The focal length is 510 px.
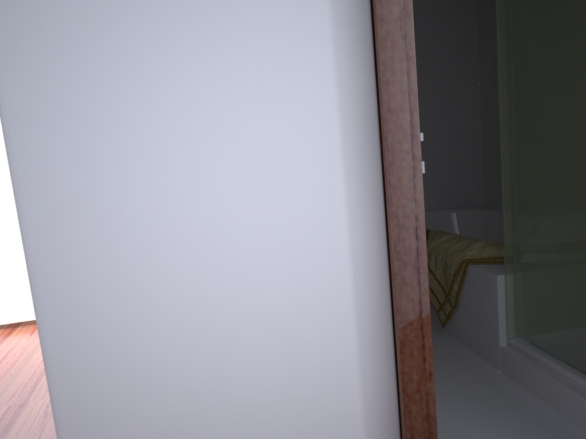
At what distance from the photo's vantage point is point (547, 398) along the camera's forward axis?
77.5 inches

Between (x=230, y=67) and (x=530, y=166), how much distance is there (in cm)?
144

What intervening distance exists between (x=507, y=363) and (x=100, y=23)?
6.76ft

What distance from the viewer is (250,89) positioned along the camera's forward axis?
40.5 inches

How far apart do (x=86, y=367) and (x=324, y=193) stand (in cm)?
61

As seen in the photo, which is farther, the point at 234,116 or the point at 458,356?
the point at 458,356

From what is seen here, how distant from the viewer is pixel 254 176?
1054 millimetres

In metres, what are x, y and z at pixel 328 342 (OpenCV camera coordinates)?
(0.08, 0.28, 1.13)

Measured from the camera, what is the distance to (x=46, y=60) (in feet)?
3.11

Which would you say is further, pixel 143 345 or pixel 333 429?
pixel 333 429

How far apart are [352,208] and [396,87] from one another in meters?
0.27

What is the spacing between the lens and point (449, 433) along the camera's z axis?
6.10 ft

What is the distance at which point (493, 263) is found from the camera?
7.82 ft

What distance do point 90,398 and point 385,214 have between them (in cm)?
76

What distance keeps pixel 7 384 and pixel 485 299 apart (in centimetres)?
244

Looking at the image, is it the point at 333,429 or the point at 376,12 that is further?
the point at 333,429

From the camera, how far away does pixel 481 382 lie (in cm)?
220

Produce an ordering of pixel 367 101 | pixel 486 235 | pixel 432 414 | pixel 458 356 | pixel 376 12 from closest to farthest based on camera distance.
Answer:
1. pixel 376 12
2. pixel 367 101
3. pixel 432 414
4. pixel 458 356
5. pixel 486 235

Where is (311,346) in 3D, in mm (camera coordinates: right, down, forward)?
(40, 281, 1126)

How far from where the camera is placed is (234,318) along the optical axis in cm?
108

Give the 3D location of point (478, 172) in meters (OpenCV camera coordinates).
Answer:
(1.48, -0.37, 4.07)

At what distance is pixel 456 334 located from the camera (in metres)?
2.63

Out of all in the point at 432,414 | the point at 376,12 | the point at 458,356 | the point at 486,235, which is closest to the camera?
the point at 376,12
